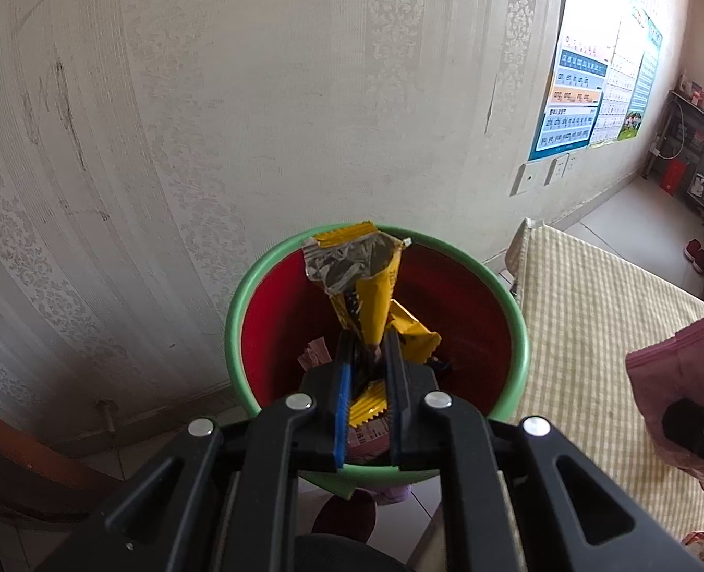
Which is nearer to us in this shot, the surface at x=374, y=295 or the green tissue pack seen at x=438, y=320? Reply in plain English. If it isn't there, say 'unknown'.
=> unknown
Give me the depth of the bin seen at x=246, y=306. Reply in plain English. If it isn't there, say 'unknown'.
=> It's roughly 26.2 cm from the lens.
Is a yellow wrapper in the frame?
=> yes
